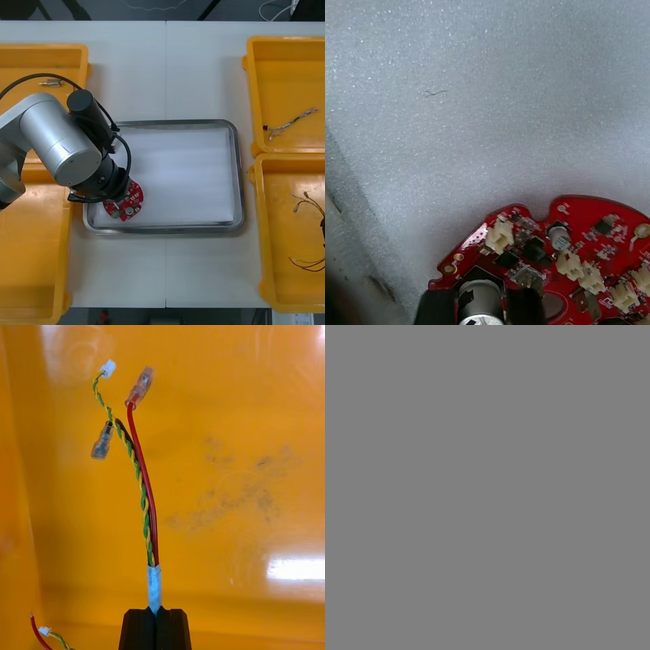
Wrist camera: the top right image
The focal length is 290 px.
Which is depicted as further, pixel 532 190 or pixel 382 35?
pixel 532 190

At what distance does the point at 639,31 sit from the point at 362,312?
13.0 centimetres

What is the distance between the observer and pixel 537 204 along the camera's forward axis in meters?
0.107

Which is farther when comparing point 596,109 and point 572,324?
point 572,324

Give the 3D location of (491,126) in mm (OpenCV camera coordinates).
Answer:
(1, -11, 92)

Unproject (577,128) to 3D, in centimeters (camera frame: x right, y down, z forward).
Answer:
(2.9, -1.1, 9.6)

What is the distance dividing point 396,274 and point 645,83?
0.364 feet

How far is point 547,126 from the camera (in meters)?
0.094

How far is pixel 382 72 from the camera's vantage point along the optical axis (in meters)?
0.080

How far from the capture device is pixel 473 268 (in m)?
0.107

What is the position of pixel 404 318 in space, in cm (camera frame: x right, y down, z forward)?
(-3.5, 6.5, 12.1)

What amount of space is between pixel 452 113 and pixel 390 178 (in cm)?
2.9

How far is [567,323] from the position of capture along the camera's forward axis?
12.2 cm

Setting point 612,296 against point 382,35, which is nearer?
point 382,35

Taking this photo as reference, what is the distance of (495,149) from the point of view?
0.095 m

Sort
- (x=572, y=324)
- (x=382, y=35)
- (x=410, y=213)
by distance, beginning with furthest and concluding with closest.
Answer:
(x=572, y=324)
(x=410, y=213)
(x=382, y=35)

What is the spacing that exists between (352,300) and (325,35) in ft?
0.279

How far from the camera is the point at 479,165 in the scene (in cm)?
9.7

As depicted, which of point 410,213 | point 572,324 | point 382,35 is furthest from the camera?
point 572,324

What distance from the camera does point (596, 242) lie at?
0.338 ft

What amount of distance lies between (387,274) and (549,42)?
0.099m

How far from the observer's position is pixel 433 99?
3.36 inches

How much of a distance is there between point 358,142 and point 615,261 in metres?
0.098
